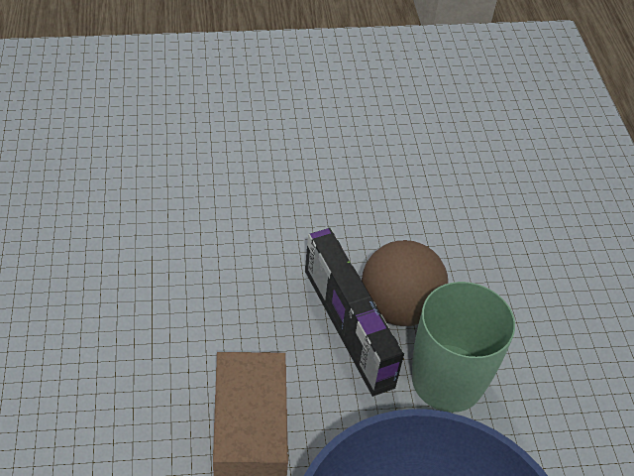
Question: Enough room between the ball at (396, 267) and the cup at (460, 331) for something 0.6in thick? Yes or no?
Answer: No

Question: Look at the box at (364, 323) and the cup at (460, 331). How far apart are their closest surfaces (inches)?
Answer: 0.4

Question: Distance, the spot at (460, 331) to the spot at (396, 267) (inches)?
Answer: 2.8

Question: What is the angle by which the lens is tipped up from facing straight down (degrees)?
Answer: 40

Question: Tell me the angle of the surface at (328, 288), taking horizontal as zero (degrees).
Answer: 90

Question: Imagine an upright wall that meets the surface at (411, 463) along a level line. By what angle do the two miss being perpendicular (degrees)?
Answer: 59

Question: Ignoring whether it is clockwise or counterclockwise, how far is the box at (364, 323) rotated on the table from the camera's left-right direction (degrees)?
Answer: 66

